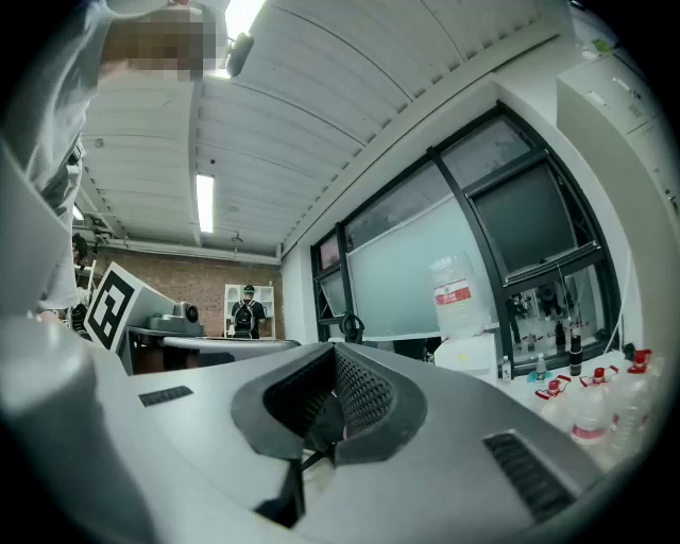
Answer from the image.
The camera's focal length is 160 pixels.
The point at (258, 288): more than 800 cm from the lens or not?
no
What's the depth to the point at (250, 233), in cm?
294.7 cm
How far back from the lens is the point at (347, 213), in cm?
241.1 cm
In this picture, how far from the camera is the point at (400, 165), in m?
1.590 m
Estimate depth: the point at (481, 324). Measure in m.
0.629 m
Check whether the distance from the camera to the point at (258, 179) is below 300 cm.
yes
